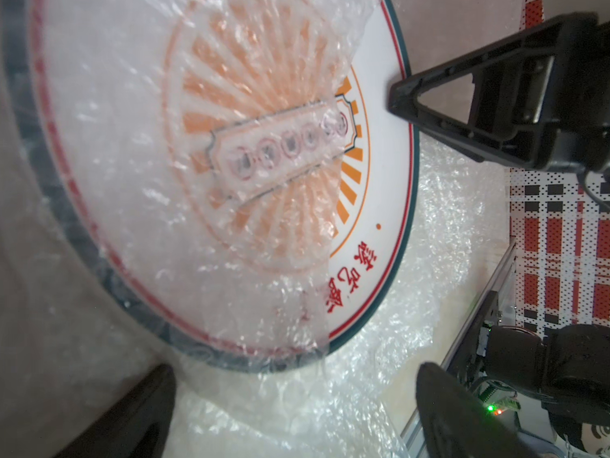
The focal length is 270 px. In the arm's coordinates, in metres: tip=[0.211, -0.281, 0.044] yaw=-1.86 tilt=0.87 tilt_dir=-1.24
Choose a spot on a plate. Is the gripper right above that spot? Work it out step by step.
Plate: pixel (91, 181)
Spot straight below the gripper: (255, 355)
Error right in the picture ≈ -0.054 m
Error up in the picture ≈ 0.061 m
Picture right, in the arm's axes = (cos(yaw), sin(yaw)) = (cos(-1.86), sin(-1.86)) = (-0.285, -0.958)
Picture up, in the arm's axes = (-sin(yaw), cos(yaw)) = (0.958, -0.285)
Move = error right · picture right + error up · picture up = -0.054 · (-0.285, -0.958) + 0.061 · (0.958, -0.285) = (0.074, 0.034) m
New position = tip + move = (0.211, -0.281) + (0.074, 0.034) = (0.285, -0.247) m
Distance to move = √(0.074² + 0.034²) = 0.081 m
Lined up (within 0.02 m)? 0.081 ≥ 0.02, so no
